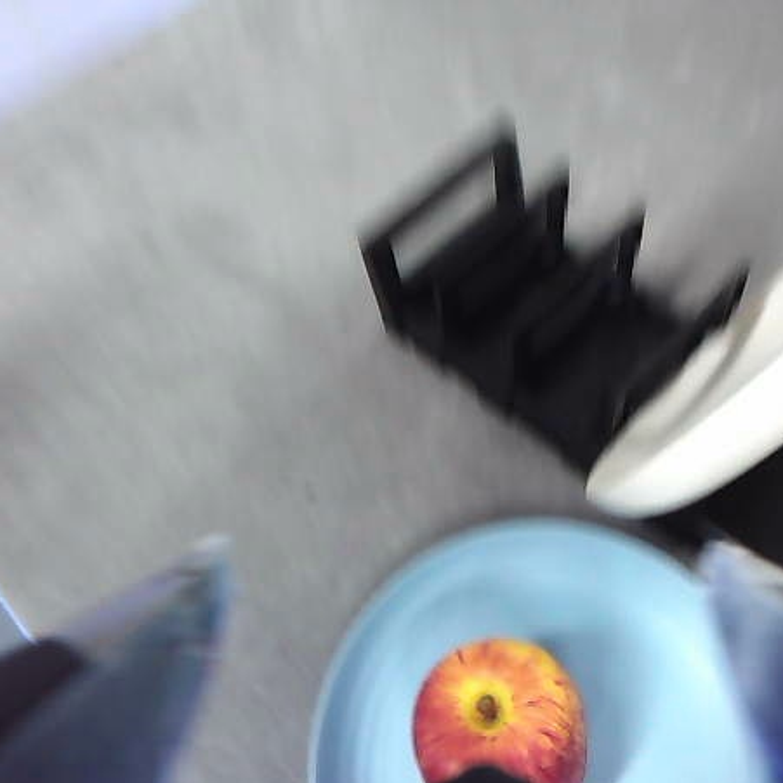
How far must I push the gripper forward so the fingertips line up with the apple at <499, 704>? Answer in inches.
Close to 4.8in.
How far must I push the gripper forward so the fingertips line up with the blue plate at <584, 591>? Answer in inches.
Close to 8.3in.
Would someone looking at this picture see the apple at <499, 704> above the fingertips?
No.
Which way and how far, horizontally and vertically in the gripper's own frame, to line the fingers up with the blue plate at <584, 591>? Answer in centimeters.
It's 5.6cm right and 14.8cm down in the gripper's frame.
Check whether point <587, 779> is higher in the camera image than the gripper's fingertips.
No.
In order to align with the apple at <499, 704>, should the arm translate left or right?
Right, that's it.
